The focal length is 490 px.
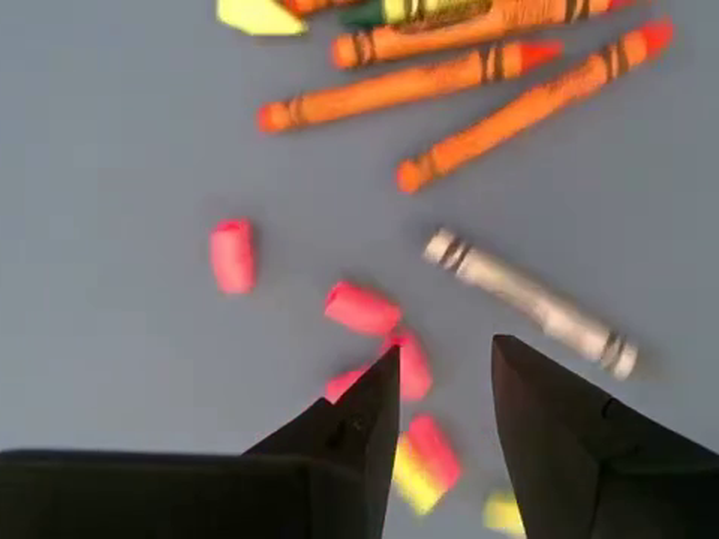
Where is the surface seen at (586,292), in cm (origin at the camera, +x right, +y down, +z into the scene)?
(7.7, 0.8, 15.9)

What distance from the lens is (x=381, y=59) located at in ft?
0.487

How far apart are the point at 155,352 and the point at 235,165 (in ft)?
0.268

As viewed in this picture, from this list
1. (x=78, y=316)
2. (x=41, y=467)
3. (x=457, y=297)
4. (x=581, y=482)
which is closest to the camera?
(x=41, y=467)

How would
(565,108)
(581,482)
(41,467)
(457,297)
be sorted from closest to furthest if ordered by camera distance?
(41,467), (581,482), (565,108), (457,297)

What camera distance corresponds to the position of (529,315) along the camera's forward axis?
164mm

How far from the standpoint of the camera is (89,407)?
0.677 ft

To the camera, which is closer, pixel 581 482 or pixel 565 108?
pixel 581 482

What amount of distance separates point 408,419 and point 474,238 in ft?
0.238

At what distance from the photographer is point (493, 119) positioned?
0.480 feet

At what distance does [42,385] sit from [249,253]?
114mm

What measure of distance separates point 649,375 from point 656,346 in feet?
0.036

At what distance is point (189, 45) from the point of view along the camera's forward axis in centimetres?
16.2

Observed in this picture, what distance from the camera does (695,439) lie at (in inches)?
6.51

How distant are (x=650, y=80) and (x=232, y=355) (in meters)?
0.170

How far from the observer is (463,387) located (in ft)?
0.573

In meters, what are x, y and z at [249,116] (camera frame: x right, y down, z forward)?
(-0.036, -0.051, 0.164)

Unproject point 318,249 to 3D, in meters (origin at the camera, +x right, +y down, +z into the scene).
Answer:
(-0.014, -0.007, 0.171)

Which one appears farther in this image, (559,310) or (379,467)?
(559,310)

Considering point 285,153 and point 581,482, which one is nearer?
point 581,482

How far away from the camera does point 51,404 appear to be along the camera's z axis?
0.209 meters

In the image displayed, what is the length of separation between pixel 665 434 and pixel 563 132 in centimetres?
11.1

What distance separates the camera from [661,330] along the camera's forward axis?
0.518 feet
